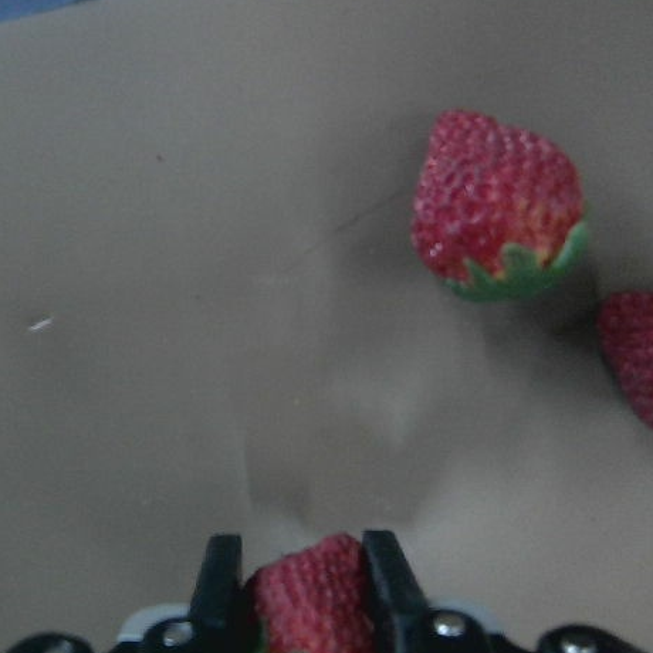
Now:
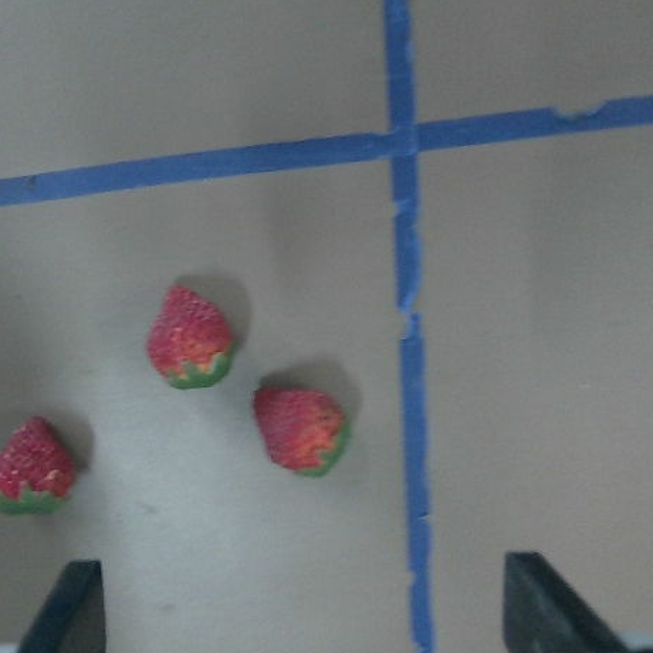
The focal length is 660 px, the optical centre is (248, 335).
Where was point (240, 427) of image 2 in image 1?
[554, 361]
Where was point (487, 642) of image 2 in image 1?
out of view
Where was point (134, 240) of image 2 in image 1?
[370, 28]
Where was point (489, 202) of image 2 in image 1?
out of view
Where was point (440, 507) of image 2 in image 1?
out of view
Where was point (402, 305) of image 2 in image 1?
out of view
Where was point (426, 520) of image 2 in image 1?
out of view
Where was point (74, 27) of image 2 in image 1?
out of view
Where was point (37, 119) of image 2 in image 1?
out of view
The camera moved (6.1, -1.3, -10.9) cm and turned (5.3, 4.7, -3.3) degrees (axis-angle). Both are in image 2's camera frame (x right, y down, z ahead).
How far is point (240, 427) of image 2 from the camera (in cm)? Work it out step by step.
In image 1: (554, 361)
Lens distortion: small
Corrected for the turn = (554, 361) rotated by (-5.3, -4.7, 3.3) degrees = (489, 436)
Shift in x = 489 - 240 = 249 px
Pixels from centre = 489 - 248 = 241 px
Depth = (focal length * move right - pixels from centre * move ahead) / shift = (660 * 6.1 - 241 * (-10.9)) / 249 = (4026 - (-2626.9)) / 249 = 6652.9 / 249 = 26.7 cm
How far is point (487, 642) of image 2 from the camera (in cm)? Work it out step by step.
In image 1: out of view, so can't triangulate
Depth by eye: about 28.0 cm
